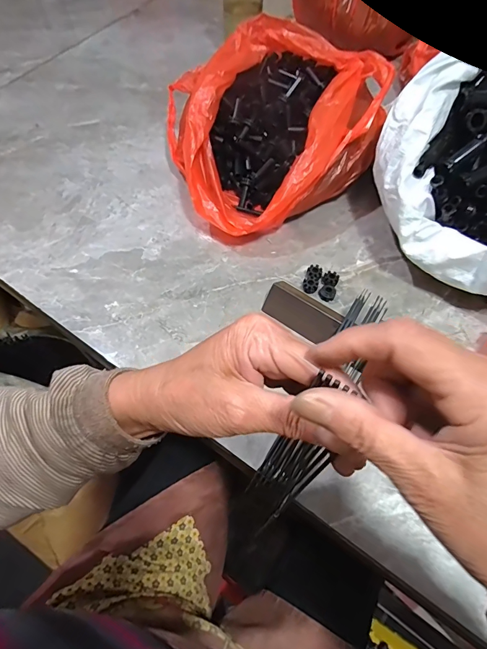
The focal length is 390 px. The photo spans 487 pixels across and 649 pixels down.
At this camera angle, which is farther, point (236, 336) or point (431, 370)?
point (236, 336)

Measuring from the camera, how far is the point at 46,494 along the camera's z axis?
279 millimetres

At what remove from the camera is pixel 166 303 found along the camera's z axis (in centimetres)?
47.3

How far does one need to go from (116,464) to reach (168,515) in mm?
282

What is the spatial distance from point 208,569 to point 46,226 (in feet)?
1.717

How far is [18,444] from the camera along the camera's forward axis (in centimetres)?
25.8

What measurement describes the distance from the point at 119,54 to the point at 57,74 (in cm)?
12.7

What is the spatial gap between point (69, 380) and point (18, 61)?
31.36 inches

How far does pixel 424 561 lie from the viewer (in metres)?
0.334

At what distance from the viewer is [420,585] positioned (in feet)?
1.076

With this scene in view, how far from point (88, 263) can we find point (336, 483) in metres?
0.396

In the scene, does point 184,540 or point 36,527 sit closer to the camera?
point 184,540

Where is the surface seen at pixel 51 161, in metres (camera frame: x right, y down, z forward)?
(-0.302, -0.257, 0.607)

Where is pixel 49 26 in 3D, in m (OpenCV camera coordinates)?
(-0.420, -0.645, 0.835)

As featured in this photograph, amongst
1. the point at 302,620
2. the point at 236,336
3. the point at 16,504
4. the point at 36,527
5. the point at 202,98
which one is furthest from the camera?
the point at 36,527

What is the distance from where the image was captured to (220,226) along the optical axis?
0.500 meters

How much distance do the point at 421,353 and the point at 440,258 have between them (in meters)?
0.327

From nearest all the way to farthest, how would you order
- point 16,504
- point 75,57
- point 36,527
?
1. point 16,504
2. point 75,57
3. point 36,527

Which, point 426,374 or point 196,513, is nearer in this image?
point 426,374

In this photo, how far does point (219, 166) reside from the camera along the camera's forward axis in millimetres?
519

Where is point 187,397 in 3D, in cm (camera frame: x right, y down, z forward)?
(-3.1, 4.0, 21.3)

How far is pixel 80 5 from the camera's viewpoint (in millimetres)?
858

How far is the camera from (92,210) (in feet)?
1.814
